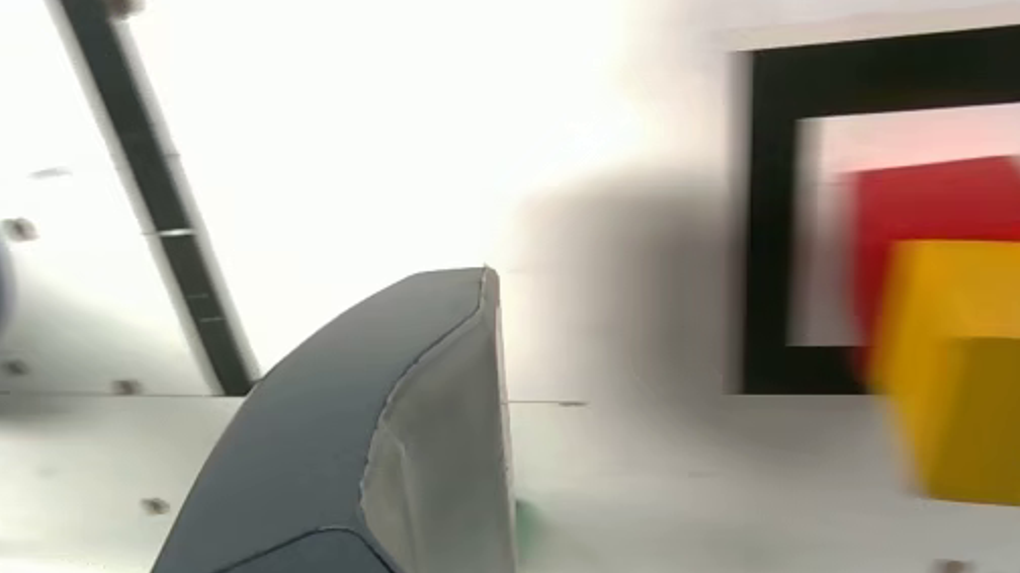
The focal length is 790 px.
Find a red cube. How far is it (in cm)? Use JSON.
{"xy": [986, 197], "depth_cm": 18.4}
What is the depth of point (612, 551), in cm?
30.6
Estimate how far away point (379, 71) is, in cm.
21.9
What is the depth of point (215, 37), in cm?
22.4
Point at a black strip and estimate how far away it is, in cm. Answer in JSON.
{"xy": [110, 59], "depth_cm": 23.5}
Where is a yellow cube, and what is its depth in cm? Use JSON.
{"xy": [1008, 343], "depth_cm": 13.7}
